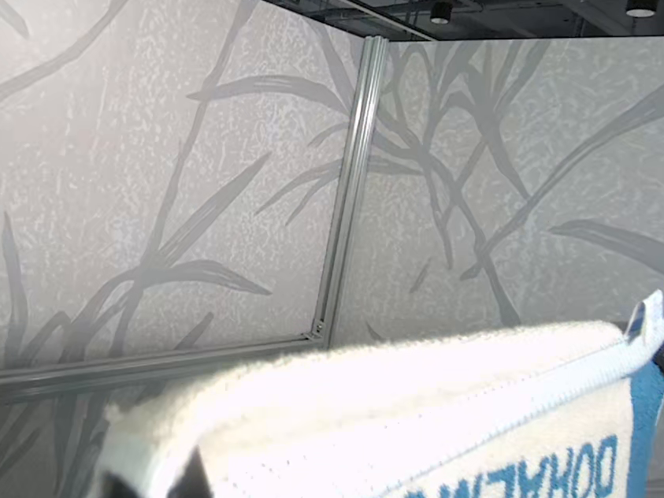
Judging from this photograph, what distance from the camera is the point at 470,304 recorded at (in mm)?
971

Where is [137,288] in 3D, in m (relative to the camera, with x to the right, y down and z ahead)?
(-0.291, 0.060, 0.776)

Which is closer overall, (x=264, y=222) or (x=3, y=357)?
(x=3, y=357)

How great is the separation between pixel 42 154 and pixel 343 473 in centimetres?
60.9

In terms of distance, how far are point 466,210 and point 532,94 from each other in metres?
0.191

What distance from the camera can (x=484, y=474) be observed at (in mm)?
216

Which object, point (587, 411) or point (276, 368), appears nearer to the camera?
point (276, 368)

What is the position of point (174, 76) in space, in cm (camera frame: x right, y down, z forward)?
(-22.3, -23.1, 72.6)

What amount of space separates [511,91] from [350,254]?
380mm

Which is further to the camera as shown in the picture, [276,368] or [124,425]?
[276,368]

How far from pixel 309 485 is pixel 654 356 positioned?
0.296m

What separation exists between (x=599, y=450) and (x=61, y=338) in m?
0.624

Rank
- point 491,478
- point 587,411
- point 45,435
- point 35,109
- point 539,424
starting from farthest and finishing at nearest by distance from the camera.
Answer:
point 45,435 → point 35,109 → point 587,411 → point 539,424 → point 491,478

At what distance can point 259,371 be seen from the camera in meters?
0.123

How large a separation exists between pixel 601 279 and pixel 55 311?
738mm

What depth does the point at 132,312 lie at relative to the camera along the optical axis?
30.68 inches

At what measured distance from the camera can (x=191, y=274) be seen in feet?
2.797

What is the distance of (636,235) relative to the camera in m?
0.843

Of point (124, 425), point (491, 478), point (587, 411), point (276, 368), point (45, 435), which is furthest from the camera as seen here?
point (45, 435)

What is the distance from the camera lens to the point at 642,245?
842 mm

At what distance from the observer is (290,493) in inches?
4.86

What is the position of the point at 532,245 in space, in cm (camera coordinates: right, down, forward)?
(27.2, -1.4, 91.7)

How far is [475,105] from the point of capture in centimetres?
95.4
